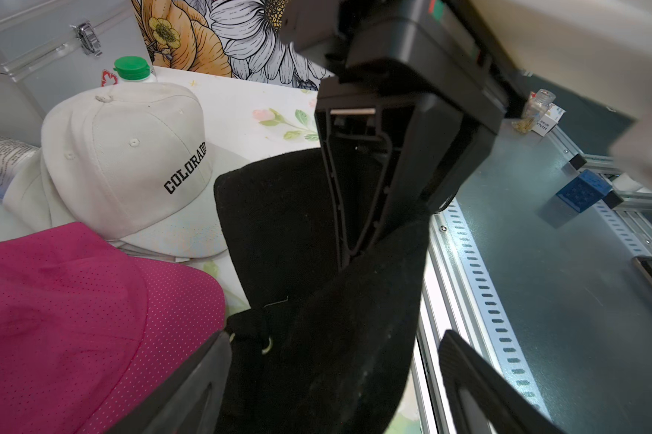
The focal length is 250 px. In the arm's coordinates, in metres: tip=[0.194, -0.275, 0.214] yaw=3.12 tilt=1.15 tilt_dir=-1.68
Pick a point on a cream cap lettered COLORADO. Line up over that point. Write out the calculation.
Cream cap lettered COLORADO: at (122, 161)
Spot straight below the gripper: (297, 389)
Offset right in the picture ≈ -0.200 m
Offset up in the picture ≈ 0.169 m
Picture right, in the arm's axes = (cos(yaw), sin(yaw)) = (cos(3.12), sin(3.12)) = (-1.000, 0.022)
Picture up, in the arm's axes = (-sin(yaw), cos(yaw)) = (-0.022, -1.000)
Move = offset right × picture right + offset up × picture up = -0.200 × (-1.000, 0.022) + 0.169 × (-0.022, -1.000) = (0.196, -0.173) m
New position = tip + move = (0.194, -0.275) + (0.196, -0.173) = (0.390, -0.448) m
Length of the move = √(0.196² + (-0.173)²) = 0.261 m
Already lined up (within 0.02 m)? 0.261 ≥ 0.02, so no
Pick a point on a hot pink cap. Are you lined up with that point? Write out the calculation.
Hot pink cap: at (84, 316)
Spot straight below the gripper: (297, 389)
Offset right in the picture ≈ -0.177 m
Offset up in the picture ≈ 0.038 m
Picture right, in the arm's axes = (cos(yaw), sin(yaw)) = (cos(3.12), sin(3.12)) = (-1.000, 0.022)
Picture up, in the arm's axes = (-sin(yaw), cos(yaw)) = (-0.022, -1.000)
Move = offset right × picture right + offset up × picture up = -0.177 × (-1.000, 0.022) + 0.038 × (-0.022, -1.000) = (0.176, -0.042) m
New position = tip + move = (0.194, -0.275) + (0.176, -0.042) = (0.370, -0.317) m
Length of the move = √(0.176² + (-0.042)²) = 0.181 m
Lined up (within 0.02 m)? 0.181 ≥ 0.02, so no
